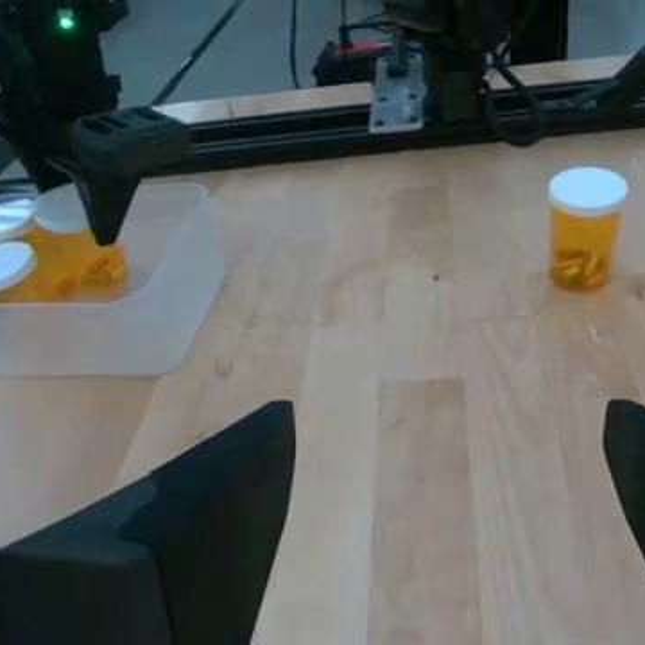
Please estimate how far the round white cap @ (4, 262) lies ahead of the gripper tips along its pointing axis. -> approx. 0.244 m
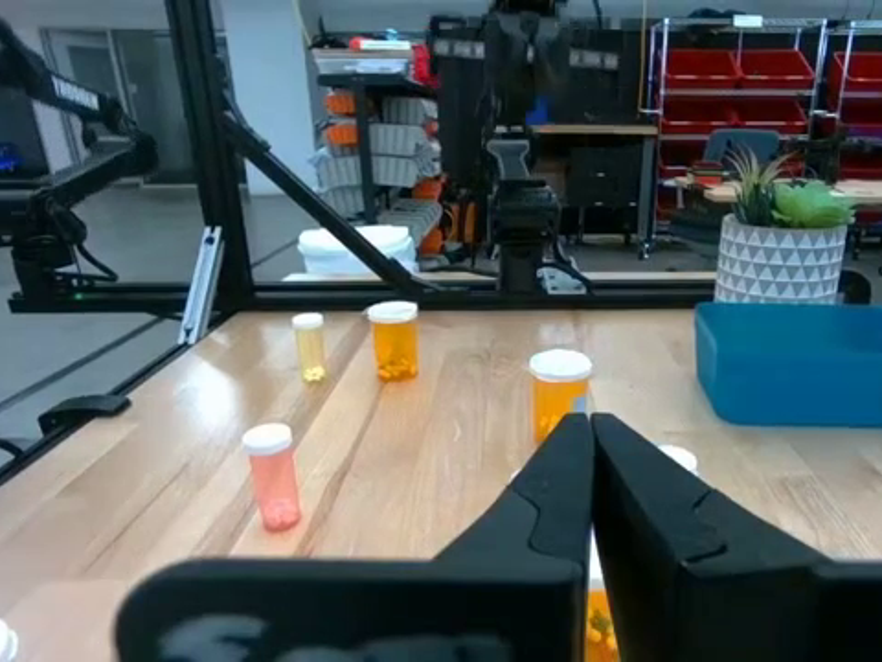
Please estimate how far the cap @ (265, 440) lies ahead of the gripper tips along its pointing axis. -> approx. 0.200 m
